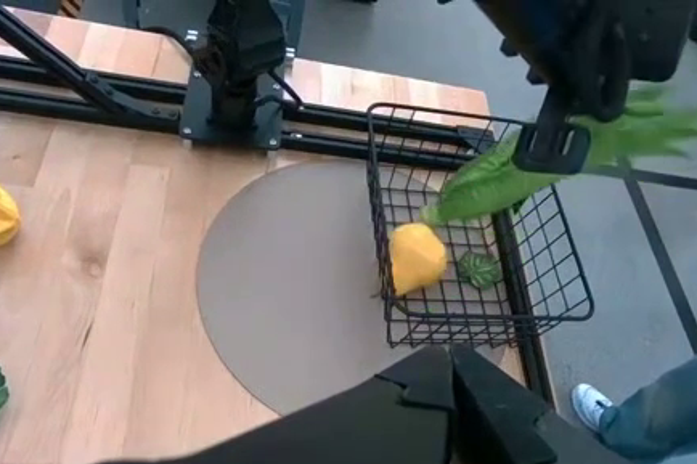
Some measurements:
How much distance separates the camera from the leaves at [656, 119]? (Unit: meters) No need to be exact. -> Somewhere near 0.41 m.
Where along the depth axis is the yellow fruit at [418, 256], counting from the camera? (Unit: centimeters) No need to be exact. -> The camera is 59 cm from the yellow fruit at [418, 256].
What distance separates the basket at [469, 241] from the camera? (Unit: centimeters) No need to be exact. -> That's 71 cm.
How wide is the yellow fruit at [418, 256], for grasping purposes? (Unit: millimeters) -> 65 mm, roughly.
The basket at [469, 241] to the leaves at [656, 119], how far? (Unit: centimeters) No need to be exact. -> The distance is about 32 cm.
